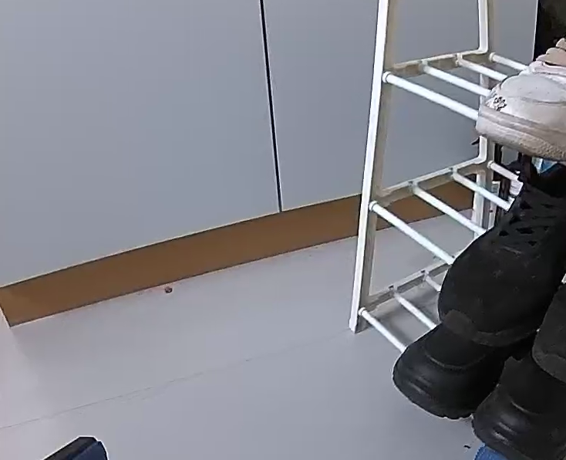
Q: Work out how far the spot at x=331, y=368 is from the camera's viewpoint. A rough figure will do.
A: 78 centimeters
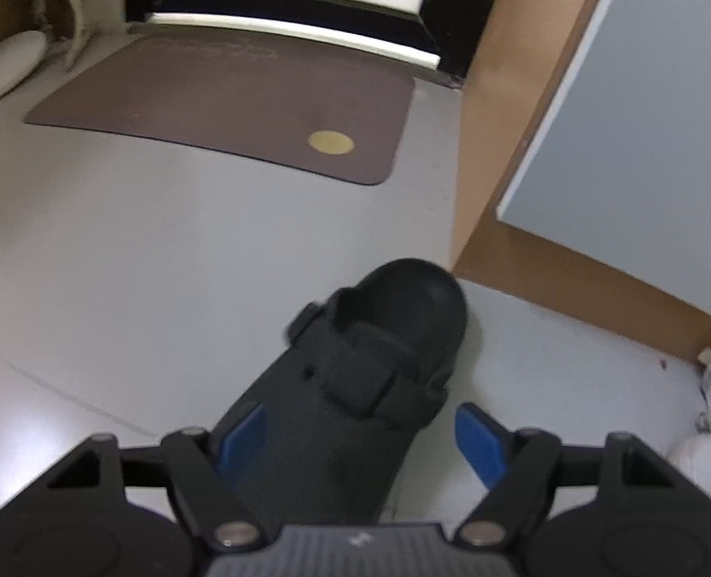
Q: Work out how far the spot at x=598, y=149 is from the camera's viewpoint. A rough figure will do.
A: 26 centimeters
